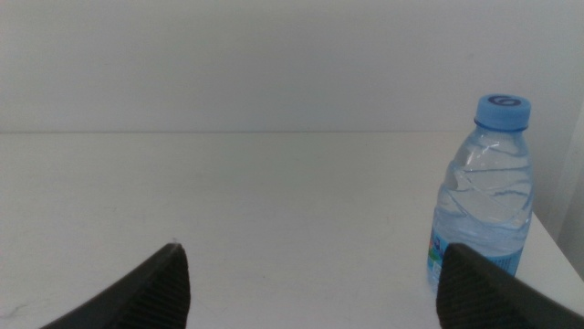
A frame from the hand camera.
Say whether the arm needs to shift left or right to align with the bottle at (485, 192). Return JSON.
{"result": "right"}
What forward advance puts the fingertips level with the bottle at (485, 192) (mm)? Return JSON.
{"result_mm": 143}
